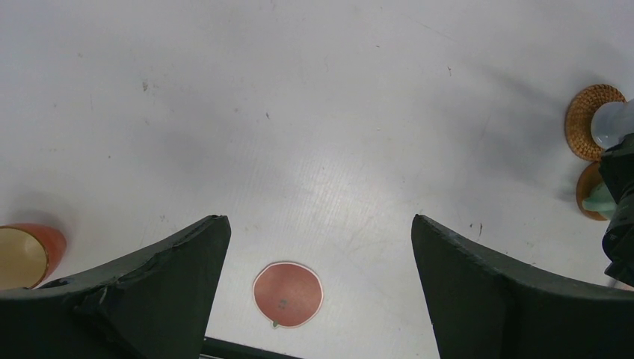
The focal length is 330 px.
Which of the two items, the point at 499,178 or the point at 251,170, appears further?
the point at 499,178

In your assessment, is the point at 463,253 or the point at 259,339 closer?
the point at 463,253

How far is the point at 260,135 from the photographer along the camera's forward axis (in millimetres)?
377

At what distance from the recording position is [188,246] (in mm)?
107

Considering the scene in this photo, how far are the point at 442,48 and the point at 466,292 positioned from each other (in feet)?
1.274

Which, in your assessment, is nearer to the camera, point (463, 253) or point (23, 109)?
point (463, 253)

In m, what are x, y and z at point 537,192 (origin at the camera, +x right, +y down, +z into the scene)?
(0.304, 0.014, 0.452)

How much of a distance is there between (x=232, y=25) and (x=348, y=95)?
0.153 m

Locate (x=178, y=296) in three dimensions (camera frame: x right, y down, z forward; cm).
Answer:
(-4.4, 3.5, 9.9)

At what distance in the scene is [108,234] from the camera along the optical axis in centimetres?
35.7

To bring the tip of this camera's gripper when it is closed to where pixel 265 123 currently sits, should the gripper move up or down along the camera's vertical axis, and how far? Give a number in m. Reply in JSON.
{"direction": "up", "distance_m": 0.088}

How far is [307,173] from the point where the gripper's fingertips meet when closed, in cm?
24.4

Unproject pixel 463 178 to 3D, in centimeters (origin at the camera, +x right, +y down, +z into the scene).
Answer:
(18.9, -0.6, 42.9)

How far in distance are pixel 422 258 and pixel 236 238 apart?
0.951 feet

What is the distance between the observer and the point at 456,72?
0.413 meters

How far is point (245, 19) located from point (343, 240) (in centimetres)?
28.2

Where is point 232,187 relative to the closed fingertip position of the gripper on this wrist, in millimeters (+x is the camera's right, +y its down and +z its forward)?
(-101, -13, 227)

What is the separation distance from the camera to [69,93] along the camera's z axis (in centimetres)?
33.7

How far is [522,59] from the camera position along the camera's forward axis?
0.427 meters

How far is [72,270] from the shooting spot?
13.94 inches

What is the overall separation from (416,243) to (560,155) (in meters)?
0.434

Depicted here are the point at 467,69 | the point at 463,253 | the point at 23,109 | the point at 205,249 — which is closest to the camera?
the point at 463,253

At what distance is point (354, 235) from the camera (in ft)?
1.345

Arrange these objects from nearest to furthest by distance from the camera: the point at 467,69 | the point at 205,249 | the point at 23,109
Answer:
the point at 205,249 < the point at 23,109 < the point at 467,69

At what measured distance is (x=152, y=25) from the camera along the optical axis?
345mm

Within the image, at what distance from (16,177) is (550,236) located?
66.9 cm

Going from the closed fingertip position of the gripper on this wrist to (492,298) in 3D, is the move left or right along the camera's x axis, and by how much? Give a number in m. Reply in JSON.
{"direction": "right", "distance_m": 0.043}
